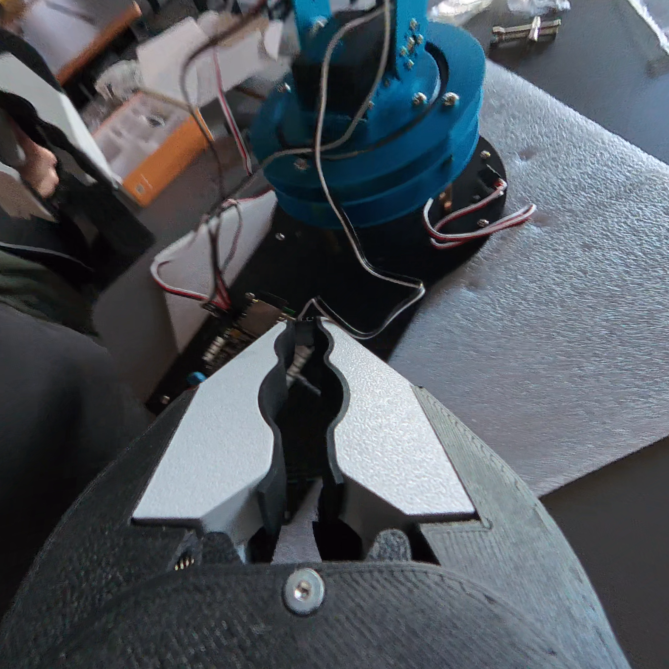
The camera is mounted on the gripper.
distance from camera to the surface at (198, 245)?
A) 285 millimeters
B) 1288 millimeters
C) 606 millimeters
A) 285 millimeters
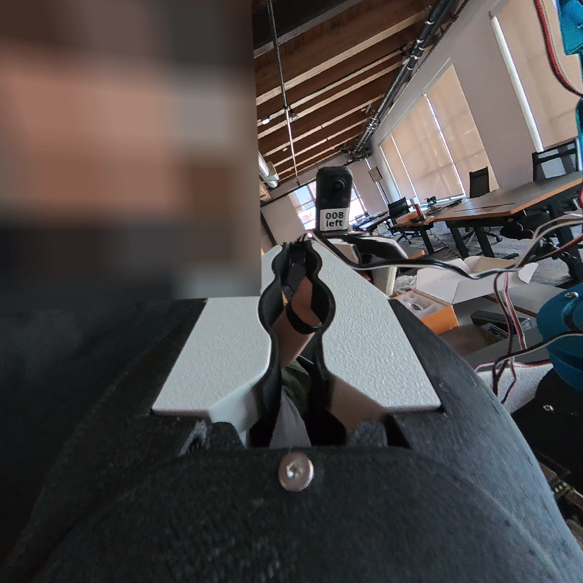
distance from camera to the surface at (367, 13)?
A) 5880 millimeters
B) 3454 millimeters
B) 3454 millimeters
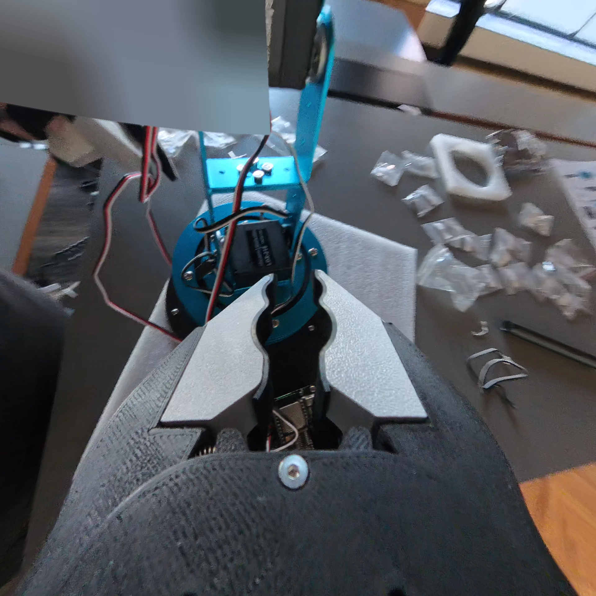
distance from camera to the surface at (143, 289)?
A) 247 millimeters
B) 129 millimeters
A) 247 millimeters
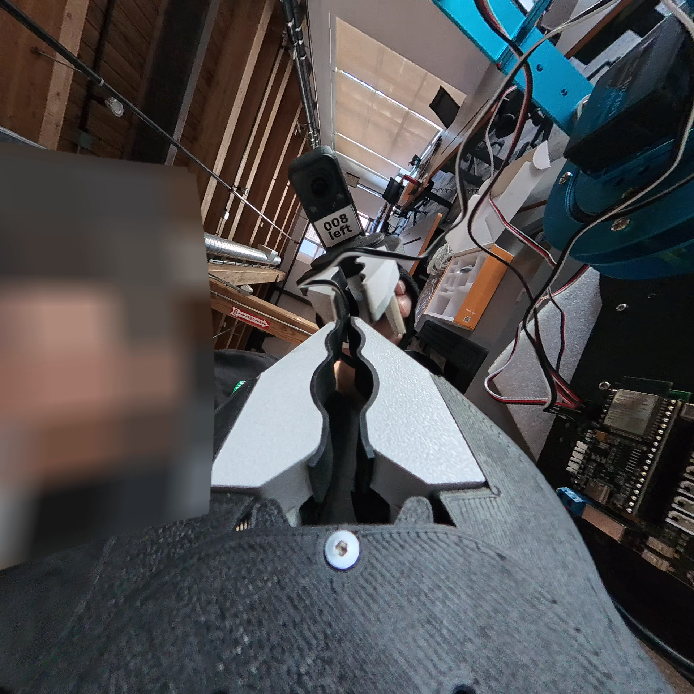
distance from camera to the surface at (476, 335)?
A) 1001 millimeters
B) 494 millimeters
A) 1001 millimeters
